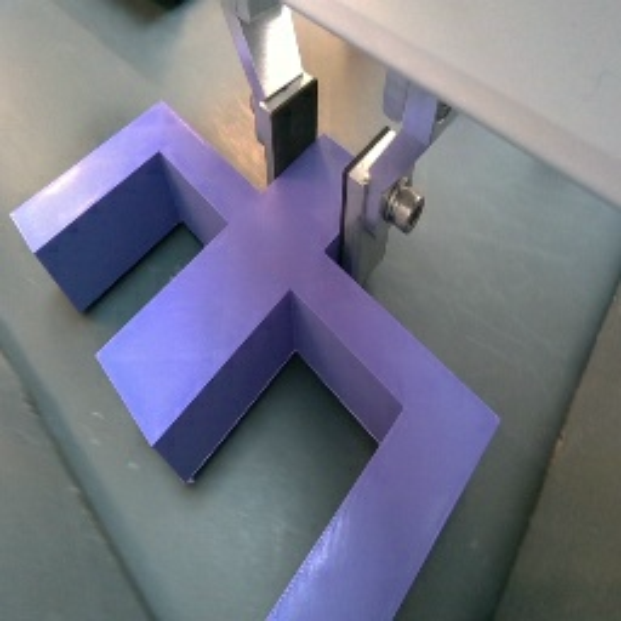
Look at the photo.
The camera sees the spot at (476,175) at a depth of 18.1 cm.
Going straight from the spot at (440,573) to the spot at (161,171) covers 15.6 cm.
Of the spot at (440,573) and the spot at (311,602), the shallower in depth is the spot at (311,602).
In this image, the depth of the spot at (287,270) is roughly 12.9 cm.
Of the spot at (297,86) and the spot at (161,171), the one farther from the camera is the spot at (161,171).
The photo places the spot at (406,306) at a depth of 15.3 cm.
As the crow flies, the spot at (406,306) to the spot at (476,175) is 7.0 cm.
